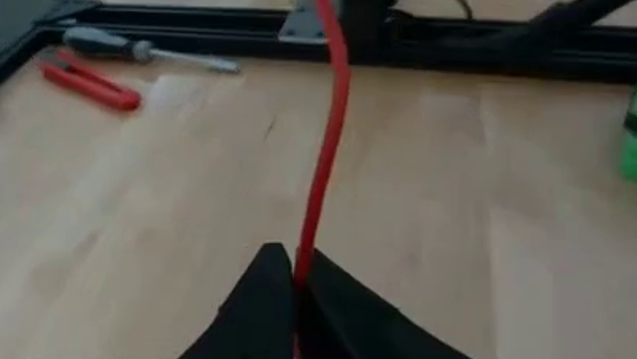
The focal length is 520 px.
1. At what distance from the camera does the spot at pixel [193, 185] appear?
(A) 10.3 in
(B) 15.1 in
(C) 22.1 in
B
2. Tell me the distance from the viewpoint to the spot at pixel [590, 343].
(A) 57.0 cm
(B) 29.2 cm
B
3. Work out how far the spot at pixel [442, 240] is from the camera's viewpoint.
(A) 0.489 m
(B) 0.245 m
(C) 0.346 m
C
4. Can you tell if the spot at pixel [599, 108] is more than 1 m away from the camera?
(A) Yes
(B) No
B
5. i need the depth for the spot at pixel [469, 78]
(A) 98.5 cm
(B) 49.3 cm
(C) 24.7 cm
B
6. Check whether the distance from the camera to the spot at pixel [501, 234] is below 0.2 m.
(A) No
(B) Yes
A
